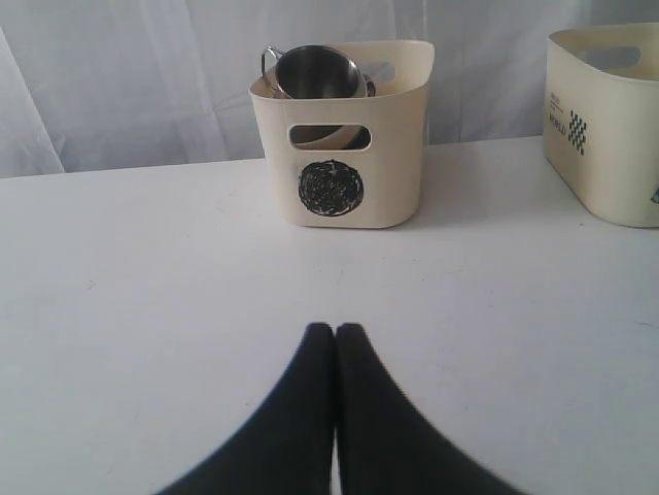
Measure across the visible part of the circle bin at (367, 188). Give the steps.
Real span ≈ 15.6 cm
Opposite edges: (261, 134), (422, 134)
Span in the image = 422 - 261 = 161 px
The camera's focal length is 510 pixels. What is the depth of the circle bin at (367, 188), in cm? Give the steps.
Depth = focal length · real span / span in the image = 510 · 15.6 / 161 = 49.4 cm
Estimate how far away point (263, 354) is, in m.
0.382
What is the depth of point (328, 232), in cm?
53.1
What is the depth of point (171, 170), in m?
0.721
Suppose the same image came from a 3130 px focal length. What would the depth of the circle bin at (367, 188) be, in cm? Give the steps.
Depth = focal length · real span / span in the image = 3130 · 15.6 / 161 = 303.3 cm
